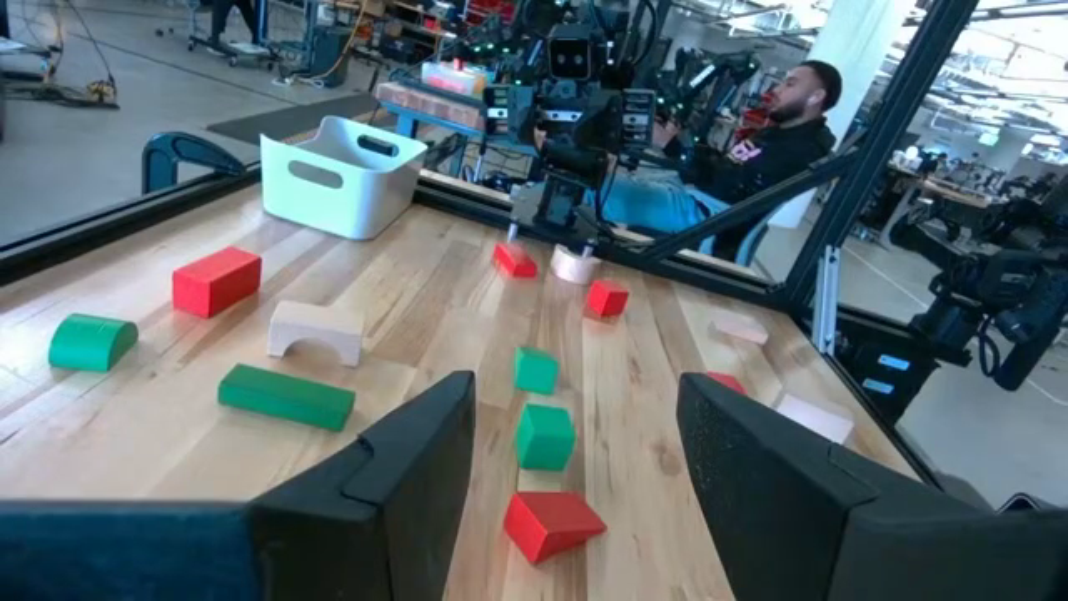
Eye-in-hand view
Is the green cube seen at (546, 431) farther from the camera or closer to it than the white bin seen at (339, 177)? Closer
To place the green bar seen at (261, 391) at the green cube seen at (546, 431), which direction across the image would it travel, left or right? Right
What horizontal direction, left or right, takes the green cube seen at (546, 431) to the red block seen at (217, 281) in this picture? Left
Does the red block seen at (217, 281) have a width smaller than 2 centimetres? No
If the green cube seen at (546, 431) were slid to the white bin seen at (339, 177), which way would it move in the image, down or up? Up
